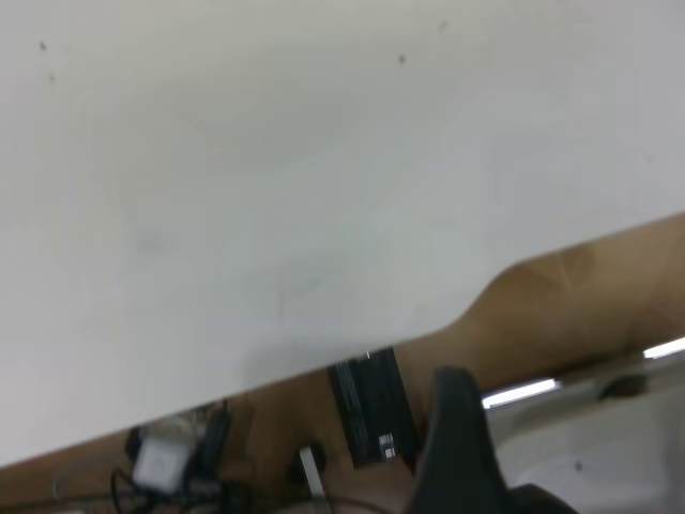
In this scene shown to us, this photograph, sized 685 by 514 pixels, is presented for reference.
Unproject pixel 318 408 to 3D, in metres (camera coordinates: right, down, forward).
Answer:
(-0.061, 0.280, 1.278)

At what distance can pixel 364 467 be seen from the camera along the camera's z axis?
1261 mm

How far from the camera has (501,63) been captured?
391 millimetres

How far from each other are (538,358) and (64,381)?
41.38 inches

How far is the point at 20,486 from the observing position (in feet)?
4.20

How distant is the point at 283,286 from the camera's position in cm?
38.4

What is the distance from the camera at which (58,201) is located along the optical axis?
38.5 cm

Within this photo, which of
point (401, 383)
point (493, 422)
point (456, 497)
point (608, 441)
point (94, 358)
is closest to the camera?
point (456, 497)

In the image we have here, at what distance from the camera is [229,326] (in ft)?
1.26

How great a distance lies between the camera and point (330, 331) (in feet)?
1.26

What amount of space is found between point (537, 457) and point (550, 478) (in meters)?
0.02

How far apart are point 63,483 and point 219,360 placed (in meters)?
1.08

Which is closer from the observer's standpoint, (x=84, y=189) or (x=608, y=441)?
(x=84, y=189)

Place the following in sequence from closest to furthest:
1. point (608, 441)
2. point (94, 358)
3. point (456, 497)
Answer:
point (456, 497)
point (94, 358)
point (608, 441)

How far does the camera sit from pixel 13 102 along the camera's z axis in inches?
15.27

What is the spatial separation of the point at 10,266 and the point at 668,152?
39.0 cm

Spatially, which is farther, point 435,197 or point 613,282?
point 613,282

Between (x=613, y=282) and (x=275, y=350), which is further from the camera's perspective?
(x=613, y=282)

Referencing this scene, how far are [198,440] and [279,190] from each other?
939 millimetres

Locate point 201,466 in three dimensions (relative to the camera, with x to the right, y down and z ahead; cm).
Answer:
(-27.3, 37.2, 121.8)

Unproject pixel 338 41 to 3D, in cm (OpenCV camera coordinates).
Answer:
(-0.7, -13.3, 39.1)

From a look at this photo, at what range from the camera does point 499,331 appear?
1288 mm

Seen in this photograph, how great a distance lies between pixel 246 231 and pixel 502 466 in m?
0.47
